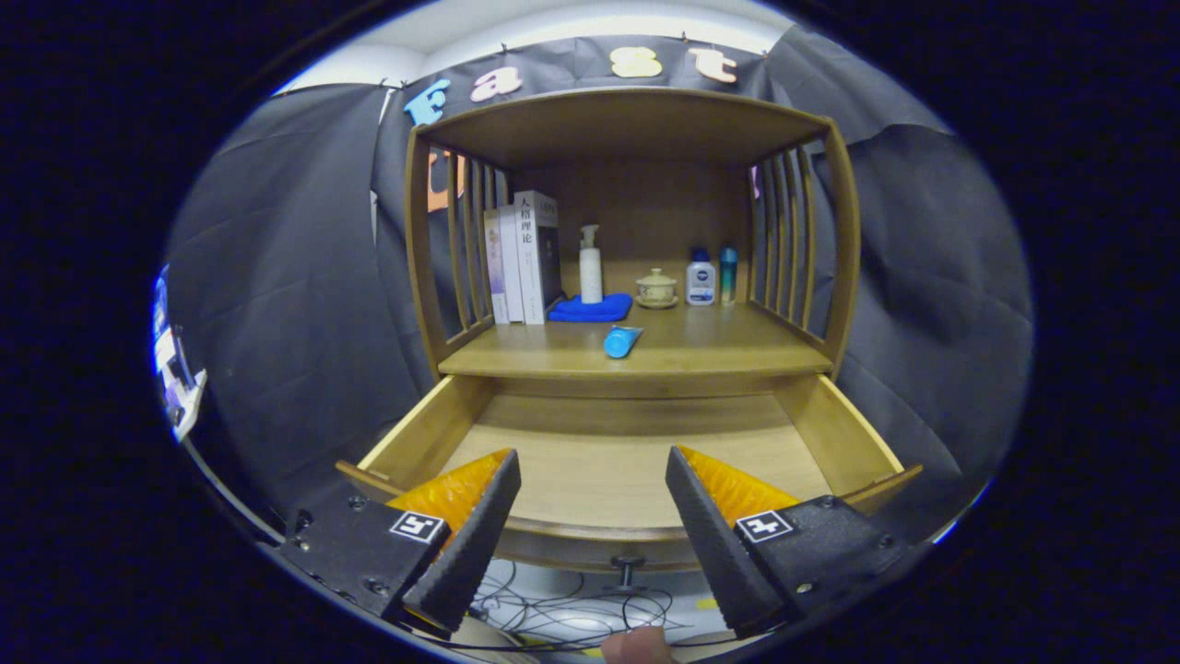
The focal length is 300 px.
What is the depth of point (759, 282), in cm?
55.5
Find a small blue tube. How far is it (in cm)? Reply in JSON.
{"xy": [620, 337], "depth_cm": 36.2}
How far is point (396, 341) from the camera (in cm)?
104.8
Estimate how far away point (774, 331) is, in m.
0.422
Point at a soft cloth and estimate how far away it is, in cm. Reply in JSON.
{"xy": [572, 312], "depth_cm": 53.3}
